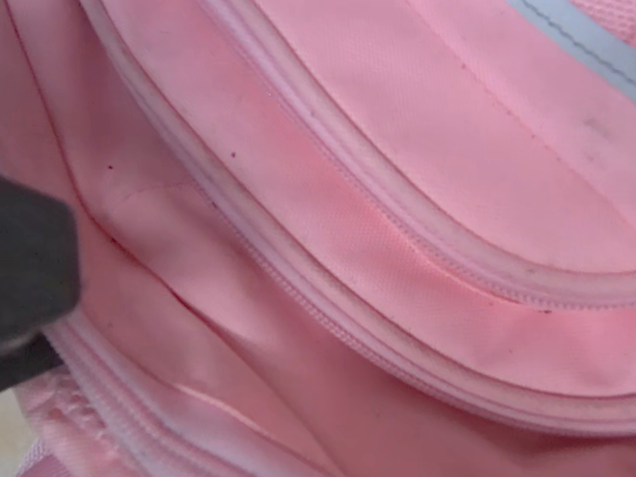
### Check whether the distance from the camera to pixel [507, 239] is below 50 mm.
No

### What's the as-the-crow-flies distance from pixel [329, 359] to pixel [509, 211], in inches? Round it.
2 in

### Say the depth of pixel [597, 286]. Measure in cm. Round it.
9 cm

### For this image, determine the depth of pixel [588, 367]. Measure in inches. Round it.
4 in

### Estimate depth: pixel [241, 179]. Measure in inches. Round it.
5 in

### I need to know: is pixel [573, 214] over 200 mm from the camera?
No

